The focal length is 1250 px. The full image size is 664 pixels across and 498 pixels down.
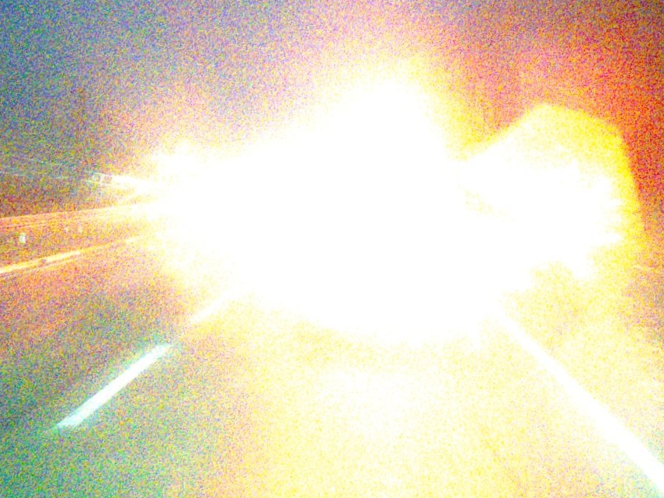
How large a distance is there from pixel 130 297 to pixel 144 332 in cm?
384

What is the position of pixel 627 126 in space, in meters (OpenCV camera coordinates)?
(9.67, -3.81, 40.39)

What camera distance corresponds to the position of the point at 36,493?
664cm

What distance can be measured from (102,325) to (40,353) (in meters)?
1.89

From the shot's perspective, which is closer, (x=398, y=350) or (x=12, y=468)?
(x=12, y=468)

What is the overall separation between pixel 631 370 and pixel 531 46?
45.3 metres

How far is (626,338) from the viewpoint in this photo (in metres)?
11.9

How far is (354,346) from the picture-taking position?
1128cm

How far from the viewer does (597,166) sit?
4830 cm

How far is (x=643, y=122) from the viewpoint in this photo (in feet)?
131

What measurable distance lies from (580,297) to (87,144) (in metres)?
33.8

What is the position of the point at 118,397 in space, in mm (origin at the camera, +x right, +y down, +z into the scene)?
(-1551, 1028, 9332)

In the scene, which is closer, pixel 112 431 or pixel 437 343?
pixel 112 431

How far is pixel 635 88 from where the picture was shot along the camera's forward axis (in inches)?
1597

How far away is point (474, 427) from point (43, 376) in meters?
3.92

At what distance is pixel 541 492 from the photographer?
655 cm

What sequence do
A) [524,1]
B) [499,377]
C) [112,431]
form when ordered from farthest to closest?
[524,1]
[499,377]
[112,431]

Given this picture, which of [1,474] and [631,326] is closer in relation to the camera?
[1,474]

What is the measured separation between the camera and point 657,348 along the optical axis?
1091 cm

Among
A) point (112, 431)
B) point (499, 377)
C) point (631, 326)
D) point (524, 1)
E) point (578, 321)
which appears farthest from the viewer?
point (524, 1)

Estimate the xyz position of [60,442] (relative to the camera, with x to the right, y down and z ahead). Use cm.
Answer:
(-165, 112, 782)

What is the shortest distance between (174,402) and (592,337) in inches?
173

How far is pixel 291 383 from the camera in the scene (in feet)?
32.6
